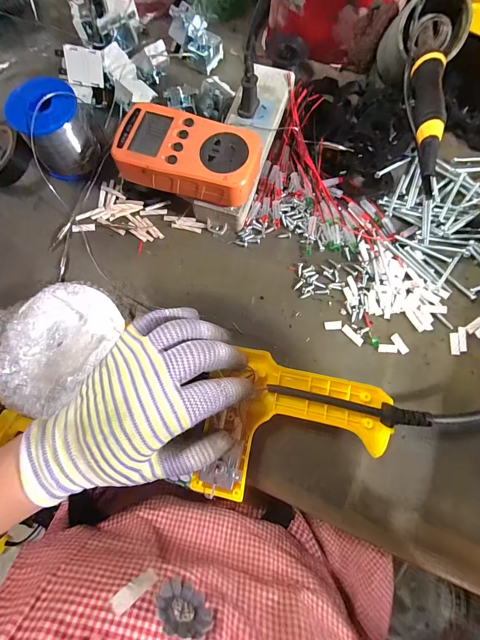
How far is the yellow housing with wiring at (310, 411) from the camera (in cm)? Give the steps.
Opposite edges: (229, 409), (379, 457)
Real size ≈ 12.9 cm
Size in the image = √((379 − 229)² + (457 − 409)²) = 157 px
Focal length ≈ 300 px
Depth = focal length × real size ÷ size in the image = 300 × 12.9 ÷ 157 = 24.6 cm
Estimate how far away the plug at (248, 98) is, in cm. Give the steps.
Opposite edges: (253, 73), (246, 119)
Real size ≈ 4.6 cm
Size in the image = √((253 − 246)² + (119 − 73)²) = 47 px
Depth = focal length × real size ÷ size in the image = 300 × 4.6 ÷ 47 = 29.4 cm
